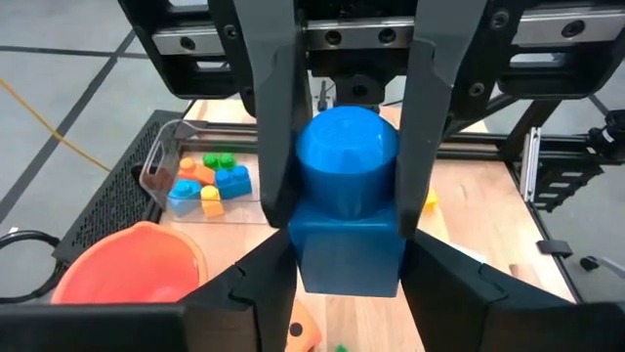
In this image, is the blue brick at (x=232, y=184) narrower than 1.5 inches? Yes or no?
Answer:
no
